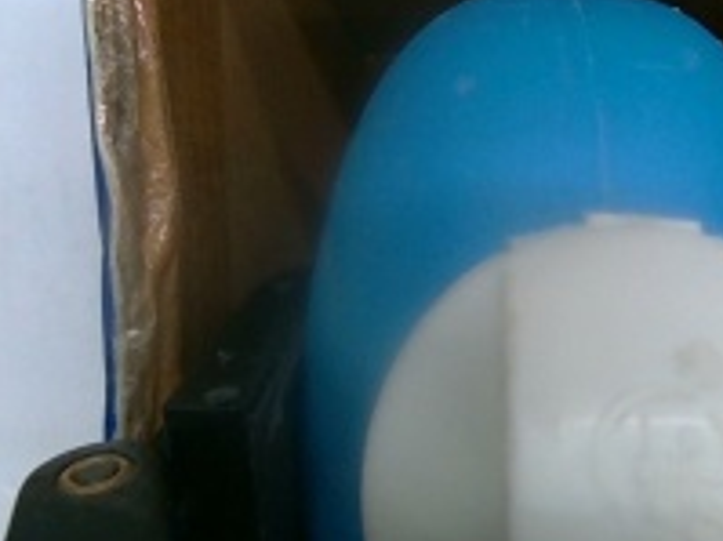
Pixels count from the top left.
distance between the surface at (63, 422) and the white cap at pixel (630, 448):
25.0 centimeters
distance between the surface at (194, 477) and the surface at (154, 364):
1.1 centimeters
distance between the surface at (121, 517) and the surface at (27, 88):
24.2 centimeters
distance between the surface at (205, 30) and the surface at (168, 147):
2.2 centimeters
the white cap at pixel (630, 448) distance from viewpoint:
5.1 centimeters
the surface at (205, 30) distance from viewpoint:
10.2 centimeters
